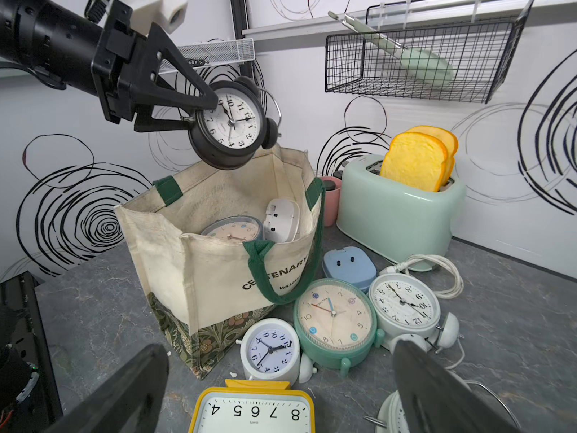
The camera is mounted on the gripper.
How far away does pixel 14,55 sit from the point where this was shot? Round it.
around 19 cm
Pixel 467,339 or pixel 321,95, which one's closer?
pixel 467,339
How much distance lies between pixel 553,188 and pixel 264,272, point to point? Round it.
around 57 cm
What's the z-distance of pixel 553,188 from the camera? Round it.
around 47 cm
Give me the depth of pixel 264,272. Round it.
around 29 cm
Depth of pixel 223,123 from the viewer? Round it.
around 28 cm
